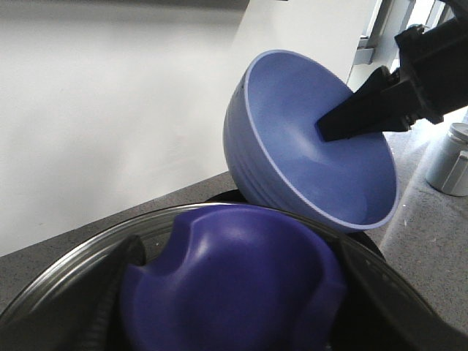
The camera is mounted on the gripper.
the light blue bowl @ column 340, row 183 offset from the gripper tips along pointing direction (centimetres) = 17.3
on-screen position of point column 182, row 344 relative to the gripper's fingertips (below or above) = below
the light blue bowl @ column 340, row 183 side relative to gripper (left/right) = right
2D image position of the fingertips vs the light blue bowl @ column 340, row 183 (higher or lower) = lower
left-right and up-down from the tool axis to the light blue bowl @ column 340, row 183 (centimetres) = right 9.0; down 4.9
